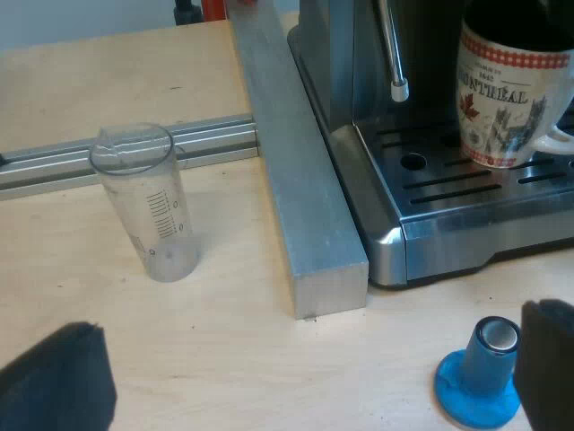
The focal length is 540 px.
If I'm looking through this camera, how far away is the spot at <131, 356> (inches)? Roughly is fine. approximately 14in
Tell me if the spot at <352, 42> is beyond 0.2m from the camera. yes
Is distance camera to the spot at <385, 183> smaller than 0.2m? no
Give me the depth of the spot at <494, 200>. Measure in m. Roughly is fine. approximately 0.37m
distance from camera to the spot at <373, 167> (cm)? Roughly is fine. approximately 40cm
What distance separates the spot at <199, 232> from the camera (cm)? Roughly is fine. approximately 44cm
